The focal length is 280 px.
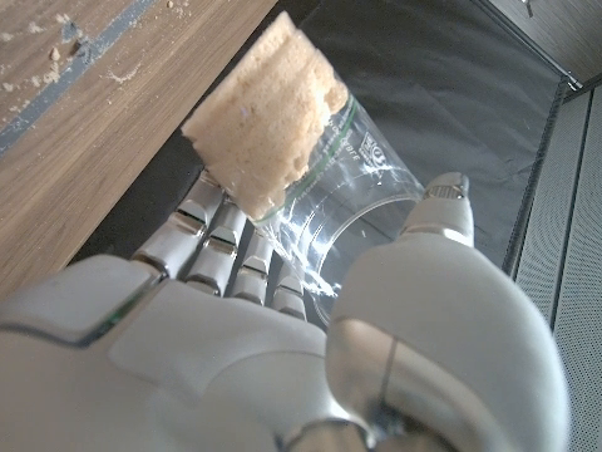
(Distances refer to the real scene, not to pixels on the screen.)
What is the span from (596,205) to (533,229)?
0.789 ft

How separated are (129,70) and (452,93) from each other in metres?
0.81

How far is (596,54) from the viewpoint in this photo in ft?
5.74

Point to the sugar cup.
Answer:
(306,163)

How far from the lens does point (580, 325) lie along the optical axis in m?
1.19

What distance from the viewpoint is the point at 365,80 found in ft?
2.40

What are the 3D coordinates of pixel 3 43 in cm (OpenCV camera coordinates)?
(-20.5, -11.6, 18.0)

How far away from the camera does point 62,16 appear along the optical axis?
20.9cm

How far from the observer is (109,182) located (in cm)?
41.2

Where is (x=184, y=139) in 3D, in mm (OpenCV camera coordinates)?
(-232, -157, 543)

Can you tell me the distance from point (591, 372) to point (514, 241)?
2.375 ft

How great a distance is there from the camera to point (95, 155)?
343 millimetres

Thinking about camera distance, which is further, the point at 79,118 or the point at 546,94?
the point at 546,94

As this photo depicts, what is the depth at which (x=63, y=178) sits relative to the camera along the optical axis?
1.008ft

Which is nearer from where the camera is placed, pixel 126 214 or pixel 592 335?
pixel 126 214

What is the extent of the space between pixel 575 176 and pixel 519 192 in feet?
3.67

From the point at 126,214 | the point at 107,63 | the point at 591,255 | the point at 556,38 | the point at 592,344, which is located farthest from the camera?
the point at 556,38

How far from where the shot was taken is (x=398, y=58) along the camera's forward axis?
78.3 centimetres
